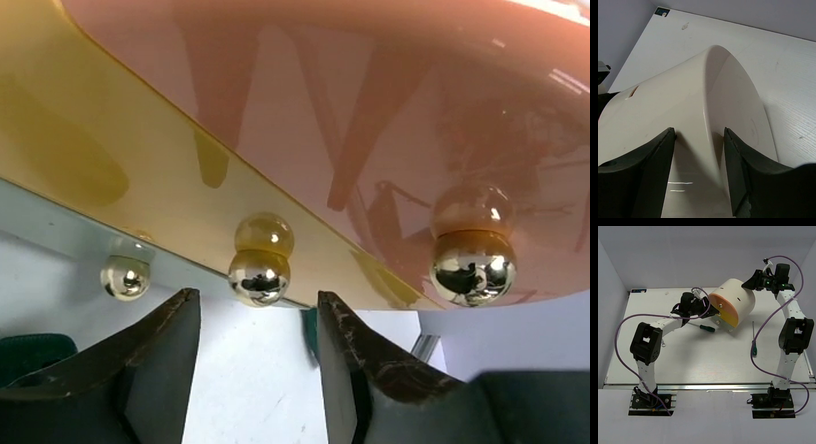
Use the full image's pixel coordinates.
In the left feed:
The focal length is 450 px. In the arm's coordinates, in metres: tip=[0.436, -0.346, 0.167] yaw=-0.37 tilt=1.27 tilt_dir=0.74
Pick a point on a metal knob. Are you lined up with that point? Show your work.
Metal knob: at (259, 276)
Spot straight below the gripper: (34, 303)
Offset right in the image ≈ 0.012 m
Offset up in the image ≈ 0.009 m
Image right, in the arm's axes = (cos(yaw), sin(yaw)) = (cos(-0.37), sin(-0.37)) = (0.932, -0.362)
Image up, in the arm's axes = (-sin(yaw), cos(yaw)) = (0.362, 0.932)
Move = offset right * image right + offset up * image up = 0.012 * (0.932, -0.362) + 0.009 * (0.362, 0.932) = (0.014, 0.004) m
Goal = tip + move = (0.436, -0.346) + (0.014, 0.004) = (0.450, -0.342) m
Length of the move = sqrt(0.014^2 + 0.004^2) = 0.015 m
Lined up (within 0.02 m)? 0.015 < 0.02, so yes
